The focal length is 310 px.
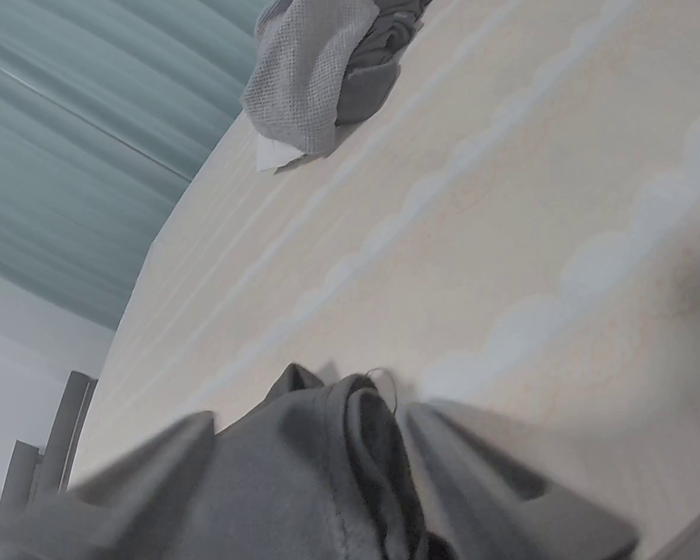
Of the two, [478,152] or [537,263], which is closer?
[537,263]

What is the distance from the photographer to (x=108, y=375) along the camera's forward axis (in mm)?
695

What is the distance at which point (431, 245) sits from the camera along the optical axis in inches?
4.97

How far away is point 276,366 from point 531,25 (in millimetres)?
238

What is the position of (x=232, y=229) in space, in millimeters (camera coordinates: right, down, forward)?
(-137, -59, 337)

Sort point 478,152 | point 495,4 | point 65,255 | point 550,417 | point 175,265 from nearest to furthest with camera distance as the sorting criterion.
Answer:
point 550,417, point 478,152, point 495,4, point 175,265, point 65,255

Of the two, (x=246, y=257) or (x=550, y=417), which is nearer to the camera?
(x=550, y=417)

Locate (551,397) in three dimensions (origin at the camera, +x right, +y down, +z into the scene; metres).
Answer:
(0.055, 0.032, 0.074)

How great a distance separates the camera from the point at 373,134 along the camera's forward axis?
0.645 feet

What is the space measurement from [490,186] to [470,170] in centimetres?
1.5

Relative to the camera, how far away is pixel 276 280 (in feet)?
0.68

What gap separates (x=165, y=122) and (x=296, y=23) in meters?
1.43

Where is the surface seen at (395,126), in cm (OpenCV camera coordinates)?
(3.1, -9.6, 18.1)

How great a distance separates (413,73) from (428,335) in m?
0.19

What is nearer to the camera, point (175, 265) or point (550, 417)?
point (550, 417)

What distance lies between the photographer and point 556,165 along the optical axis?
97 millimetres

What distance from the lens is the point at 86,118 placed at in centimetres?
103.3

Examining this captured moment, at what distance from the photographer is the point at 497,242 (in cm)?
10.5

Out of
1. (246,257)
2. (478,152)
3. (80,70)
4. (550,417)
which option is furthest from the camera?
(80,70)

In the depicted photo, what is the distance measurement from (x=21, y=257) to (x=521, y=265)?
264.9 cm

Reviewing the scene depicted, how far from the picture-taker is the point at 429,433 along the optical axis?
0.288 ft

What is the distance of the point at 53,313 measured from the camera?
172.5 cm

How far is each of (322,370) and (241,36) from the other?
1460 mm
